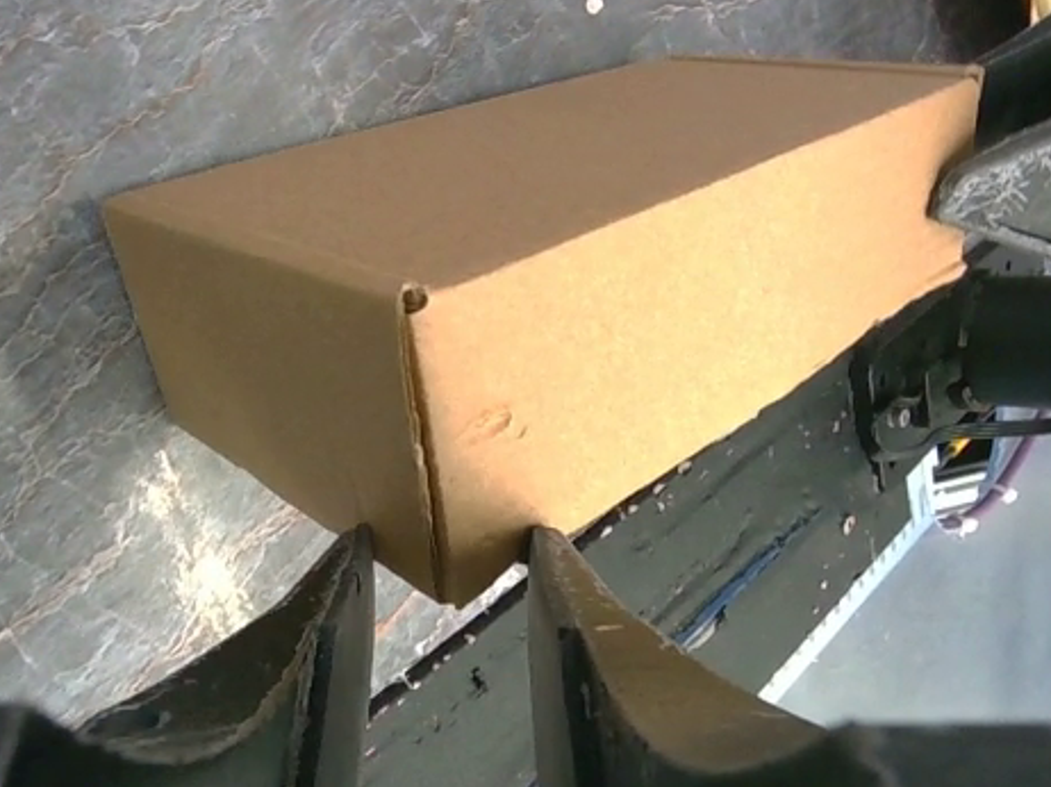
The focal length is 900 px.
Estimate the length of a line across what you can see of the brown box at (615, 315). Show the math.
Physical size ≈ 19.2 cm
Edges: (180, 424), (953, 231)
Apparent size = √((953 - 180)² + (424 - 231)²) = 797 px
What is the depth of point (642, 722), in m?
0.072
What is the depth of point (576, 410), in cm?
14.3
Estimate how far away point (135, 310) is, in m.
0.185
